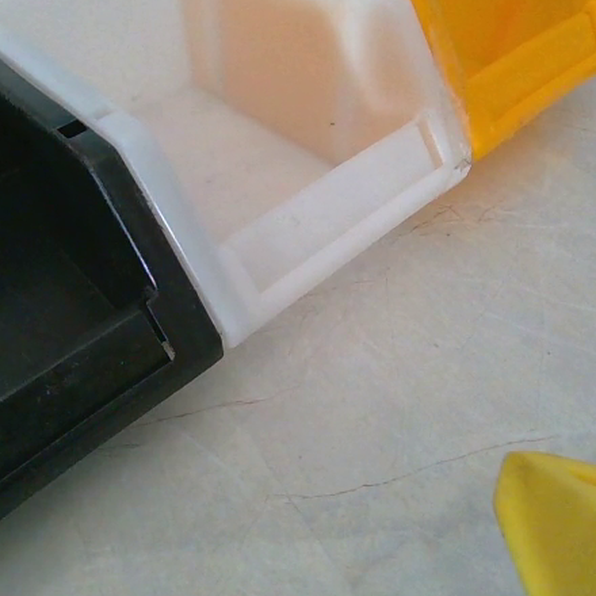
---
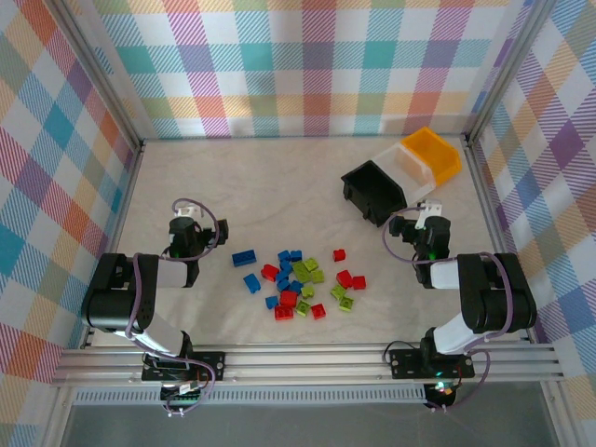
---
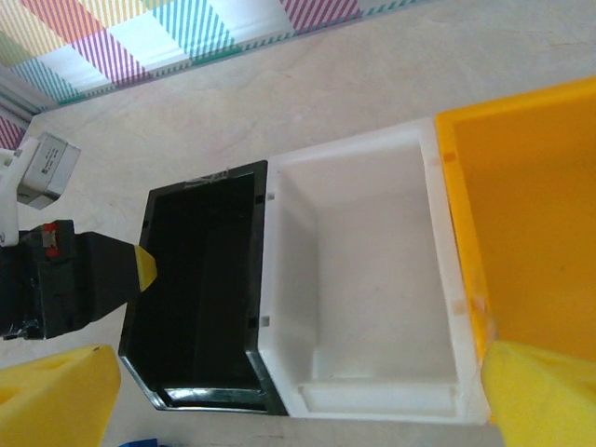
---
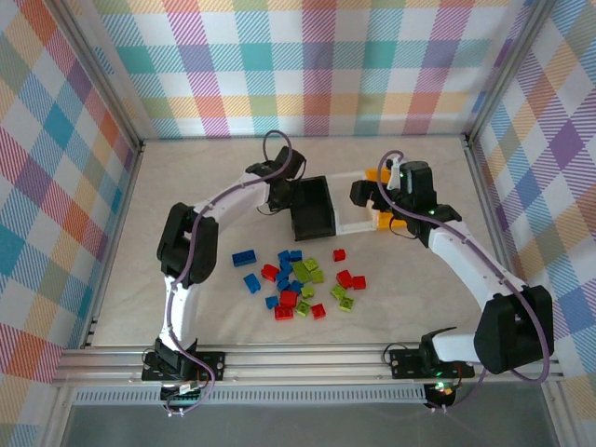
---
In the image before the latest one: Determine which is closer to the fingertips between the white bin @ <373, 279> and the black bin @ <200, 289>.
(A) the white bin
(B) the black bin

A

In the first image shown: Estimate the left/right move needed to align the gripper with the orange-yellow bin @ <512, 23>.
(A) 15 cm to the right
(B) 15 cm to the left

A

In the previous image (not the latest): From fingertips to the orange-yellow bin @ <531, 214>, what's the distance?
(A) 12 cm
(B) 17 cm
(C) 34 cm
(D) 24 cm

D

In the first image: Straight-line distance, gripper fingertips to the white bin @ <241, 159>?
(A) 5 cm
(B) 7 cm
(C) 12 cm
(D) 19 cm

D

